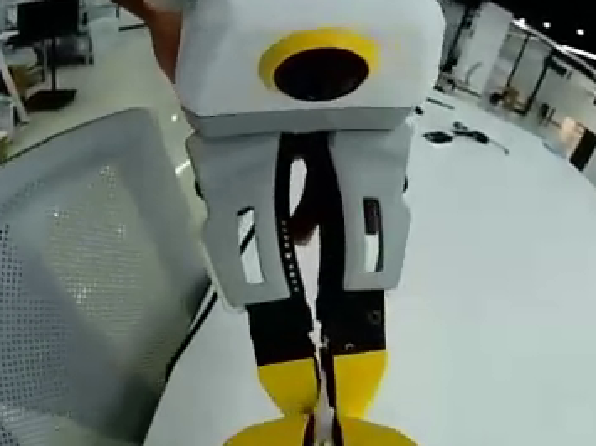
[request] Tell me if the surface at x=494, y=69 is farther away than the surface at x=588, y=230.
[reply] Yes.
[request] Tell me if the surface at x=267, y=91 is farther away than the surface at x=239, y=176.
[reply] No.
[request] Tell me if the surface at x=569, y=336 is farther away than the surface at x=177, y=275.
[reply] Yes.
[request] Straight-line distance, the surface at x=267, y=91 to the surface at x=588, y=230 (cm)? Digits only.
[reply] 98.3
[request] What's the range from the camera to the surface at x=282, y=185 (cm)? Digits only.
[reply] 13.7
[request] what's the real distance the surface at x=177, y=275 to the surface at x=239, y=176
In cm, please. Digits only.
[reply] 20.3
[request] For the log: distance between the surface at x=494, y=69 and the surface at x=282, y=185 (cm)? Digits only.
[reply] 649.5
